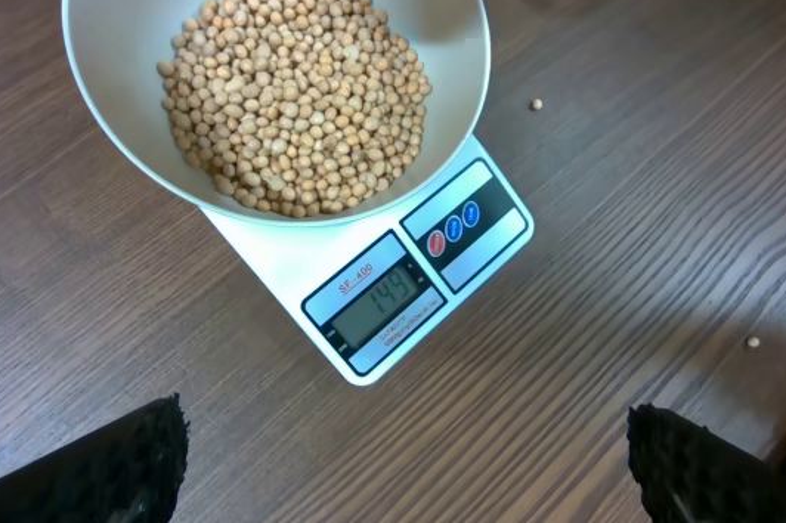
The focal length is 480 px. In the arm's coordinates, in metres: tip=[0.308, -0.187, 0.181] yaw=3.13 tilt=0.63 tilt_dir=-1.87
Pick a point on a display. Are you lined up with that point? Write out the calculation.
Display: pixel (386, 305)
Where the gripper would land if lowered vertically: (353, 362)
Error right in the image ≈ 0.018 m
Error up in the image ≈ 0.032 m
Image right, in the arm's axes = (cos(yaw), sin(yaw)) = (cos(3.13), sin(3.13)) = (-1.000, 0.012)
Image up, in the arm's axes = (-sin(yaw), cos(yaw)) = (-0.012, -1.000)
Move = error right · image right + error up · image up = 0.018 · (-1.000, 0.012) + 0.032 · (-0.012, -1.000) = (-0.018, -0.032) m
Target = tip + move = (0.308, -0.187) + (-0.018, -0.032) = (0.290, -0.219) m
Distance to move = √((-0.018)² + (-0.032)²) = 0.037 m
Lined up (within 0.02 m)? 0.037 ≥ 0.02, so no
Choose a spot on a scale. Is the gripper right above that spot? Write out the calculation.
Scale: pixel (278, 265)
Where the gripper would land if lowered vertically: (353, 362)
Error right in the image ≈ -0.042 m
Error up in the image ≈ 0.052 m
Image right, in the arm's axes = (cos(yaw), sin(yaw)) = (cos(3.13), sin(3.13)) = (-1.000, 0.012)
Image up, in the arm's axes = (-sin(yaw), cos(yaw)) = (-0.012, -1.000)
Move = error right · image right + error up · image up = -0.042 · (-1.000, 0.012) + 0.052 · (-0.012, -1.000) = (0.041, -0.053) m
Target = tip + move = (0.308, -0.187) + (0.041, -0.053) = (0.349, -0.240) m
Distance to move = √(0.041² + (-0.053)²) = 0.067 m
Lined up (within 0.02 m)? 0.067 ≥ 0.02, so no
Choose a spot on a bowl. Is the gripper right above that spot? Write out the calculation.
Bowl: pixel (108, 65)
Where the gripper would land if lowered vertically: (353, 362)
Error right in the image ≈ -0.106 m
Error up in the image ≈ 0.122 m
Image right, in the arm's axes = (cos(yaw), sin(yaw)) = (cos(3.13), sin(3.13)) = (-1.000, 0.012)
Image up, in the arm's axes = (-sin(yaw), cos(yaw)) = (-0.012, -1.000)
Move = error right · image right + error up · image up = -0.106 · (-1.000, 0.012) + 0.122 · (-0.012, -1.000) = (0.105, -0.123) m
Target = tip + move = (0.308, -0.187) + (0.105, -0.123) = (0.413, -0.310) m
Distance to move = √(0.105² + (-0.123)²) = 0.162 m
Lined up (within 0.02 m)? 0.162 ≥ 0.02, so no
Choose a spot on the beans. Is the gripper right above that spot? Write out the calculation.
Beans: pixel (300, 93)
Where the gripper would land if lowered vertically: (353, 362)
Error right in the image ≈ -0.033 m
Error up in the image ≈ 0.133 m
Image right, in the arm's axes = (cos(yaw), sin(yaw)) = (cos(3.13), sin(3.13)) = (-1.000, 0.012)
Image up, in the arm's axes = (-sin(yaw), cos(yaw)) = (-0.012, -1.000)
Move = error right · image right + error up · image up = -0.033 · (-1.000, 0.012) + 0.133 · (-0.012, -1.000) = (0.031, -0.133) m
Target = tip + move = (0.308, -0.187) + (0.031, -0.133) = (0.339, -0.320) m
Distance to move = √(0.031² + (-0.133)²) = 0.137 m
Lined up (within 0.02 m)? 0.137 ≥ 0.02, so no
